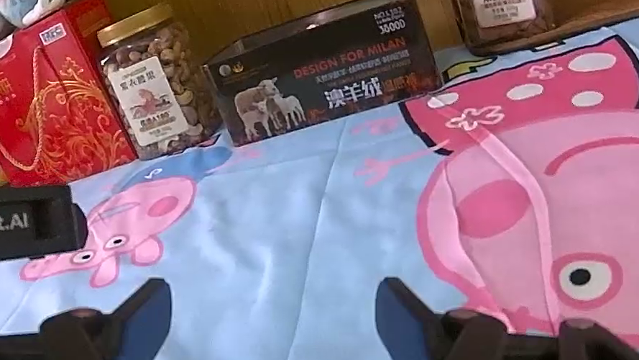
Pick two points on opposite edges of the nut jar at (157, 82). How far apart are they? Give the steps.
Real size ≈ 9.7 cm
Edges: (114, 99), (198, 66)
Size in the image = √((198 - 114)² + (99 - 66)²) = 90 px
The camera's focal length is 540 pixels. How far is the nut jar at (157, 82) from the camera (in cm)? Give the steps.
Distance from the camera = focal length × real size / size in the image = 540 × 9.7 / 90 = 58.2 cm
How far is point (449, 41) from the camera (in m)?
0.567
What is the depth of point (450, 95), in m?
0.410
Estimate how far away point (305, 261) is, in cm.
28.5
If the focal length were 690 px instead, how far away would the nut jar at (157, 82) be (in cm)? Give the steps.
Distance from the camera = focal length × real size / size in the image = 690 × 9.7 / 90 = 74.4 cm
